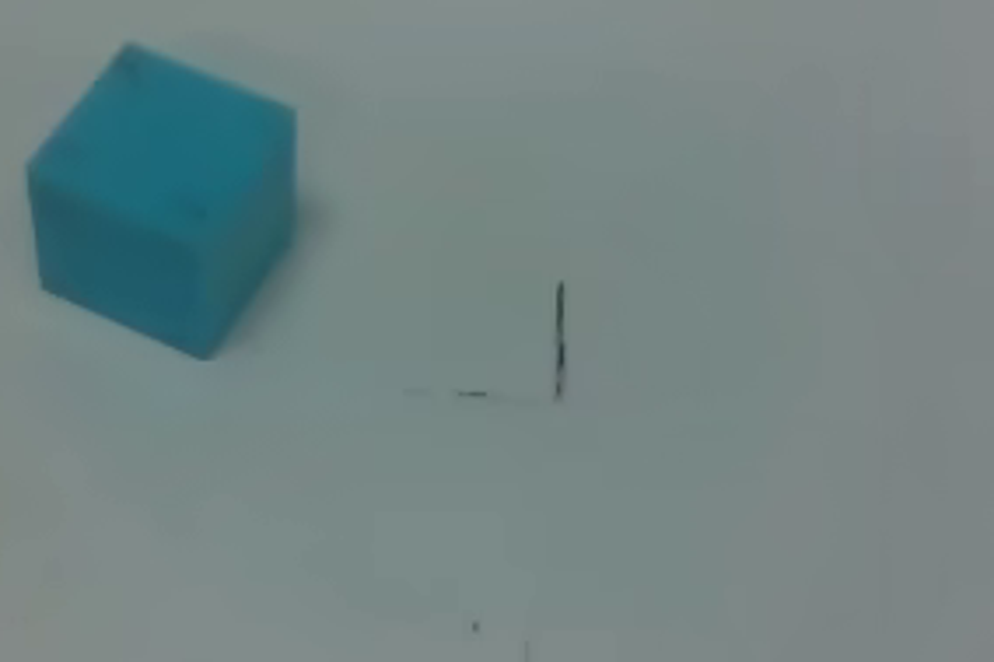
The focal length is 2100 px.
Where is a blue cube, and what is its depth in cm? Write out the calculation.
Position in the image: (169, 173)
Edge pixels: (109, 318), (215, 78)
Size in pixels = sqrt((215 - 109)**2 + (318 - 78)**2) = 262 px
Real size ~ 5.5 cm
Depth = focal length * real size / size in pixels = 2100 * 5.5 / 262 = 44.1 cm
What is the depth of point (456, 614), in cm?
40.4
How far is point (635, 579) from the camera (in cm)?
41.0
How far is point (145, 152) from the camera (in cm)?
42.2
